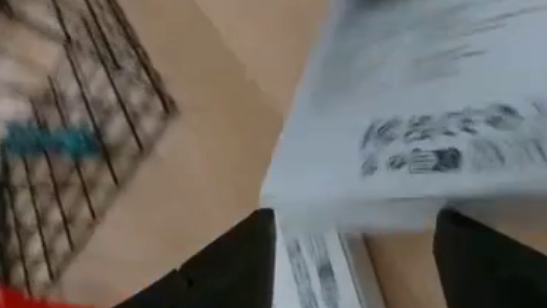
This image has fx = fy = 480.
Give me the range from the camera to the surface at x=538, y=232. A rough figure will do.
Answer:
5 inches
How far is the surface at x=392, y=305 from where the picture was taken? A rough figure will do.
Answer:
6 inches
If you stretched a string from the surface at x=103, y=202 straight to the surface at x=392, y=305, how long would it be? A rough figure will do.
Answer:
8 inches
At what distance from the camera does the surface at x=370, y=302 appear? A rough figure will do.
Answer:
6 inches
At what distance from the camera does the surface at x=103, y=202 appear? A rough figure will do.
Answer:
12 inches
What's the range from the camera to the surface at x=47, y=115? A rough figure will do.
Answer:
15 inches
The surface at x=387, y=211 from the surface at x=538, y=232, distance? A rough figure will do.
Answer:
2 inches
